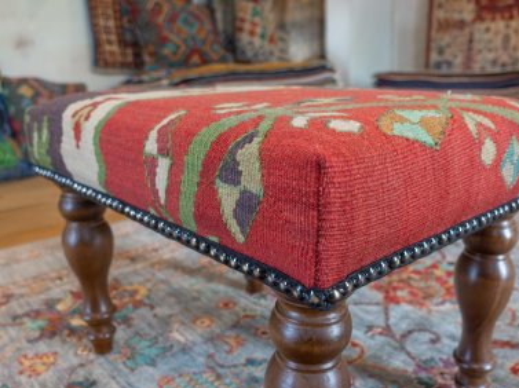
1. Looking at the turned wooden leg @ (90, 263), how wide is it? Reply in plain English.
Somewhere near 0.06 m.
2. Judging from the image, how far is the turned wooden leg @ (90, 263) from the folded rug @ (244, 74)? Reply in plain English.
Approximately 1.87 m.
3. How much length does the turned wooden leg @ (90, 263) have? Reply in plain English.
It measures roughly 0.25 m.
